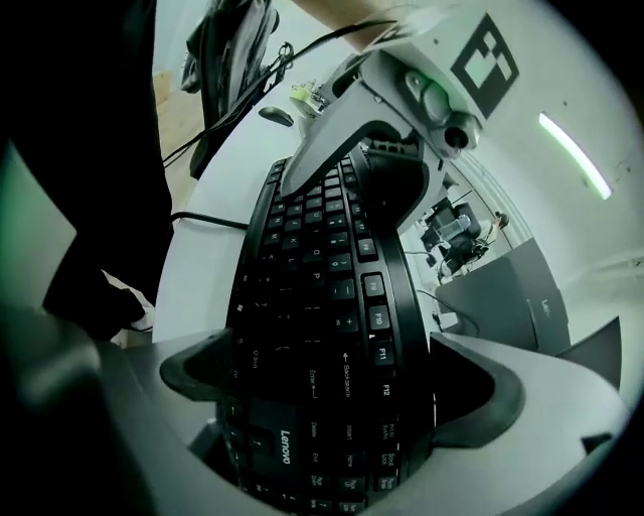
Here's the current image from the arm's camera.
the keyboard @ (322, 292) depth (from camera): 10.0 centimeters.
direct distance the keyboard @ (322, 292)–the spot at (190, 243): 13.6 centimeters.
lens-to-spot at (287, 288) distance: 10.4 centimeters.
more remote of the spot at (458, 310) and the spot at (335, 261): The spot at (458, 310).
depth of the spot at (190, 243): 12.1 centimeters.
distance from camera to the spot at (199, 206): 14.0 centimeters.
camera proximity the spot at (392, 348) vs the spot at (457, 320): The spot at (392, 348).
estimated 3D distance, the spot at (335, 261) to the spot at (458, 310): 46.8 centimeters.
